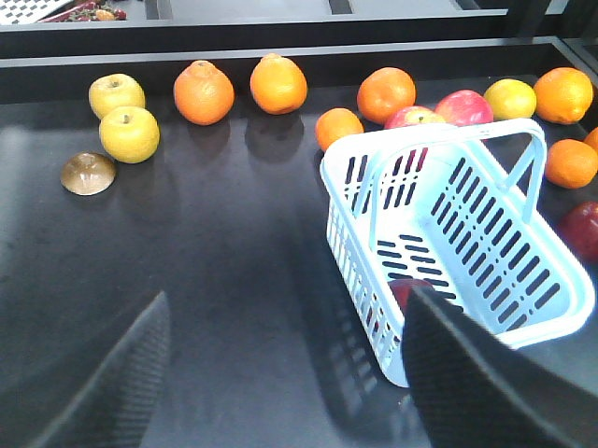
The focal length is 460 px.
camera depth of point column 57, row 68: 0.720 meters.
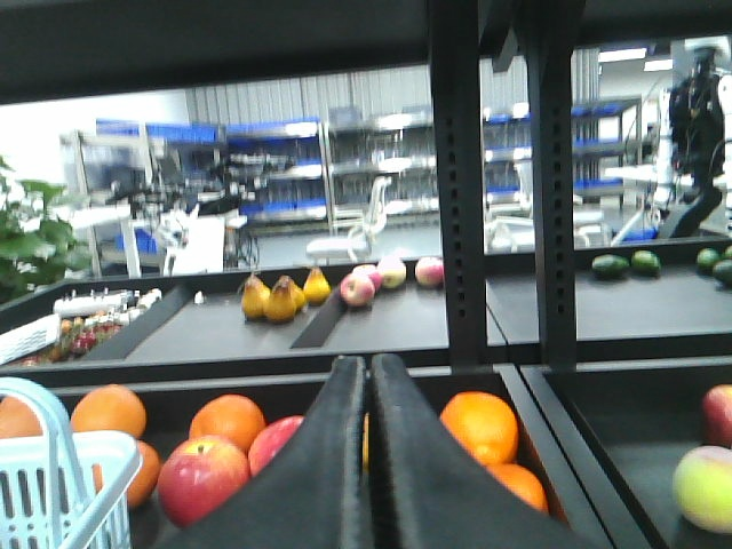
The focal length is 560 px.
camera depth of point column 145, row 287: 1.596 meters.
